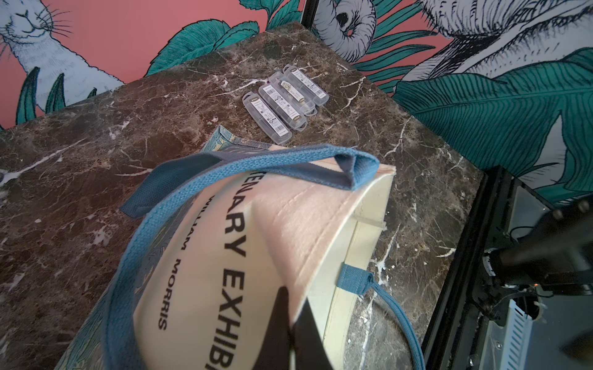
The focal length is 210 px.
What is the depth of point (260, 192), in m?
0.123
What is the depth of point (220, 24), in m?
0.513
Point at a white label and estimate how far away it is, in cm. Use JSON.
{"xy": [309, 84], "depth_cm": 53.1}
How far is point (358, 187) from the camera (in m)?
0.108
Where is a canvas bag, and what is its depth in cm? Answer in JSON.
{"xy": [250, 212], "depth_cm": 11.5}
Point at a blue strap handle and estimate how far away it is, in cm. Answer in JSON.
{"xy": [359, 165], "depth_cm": 11.4}
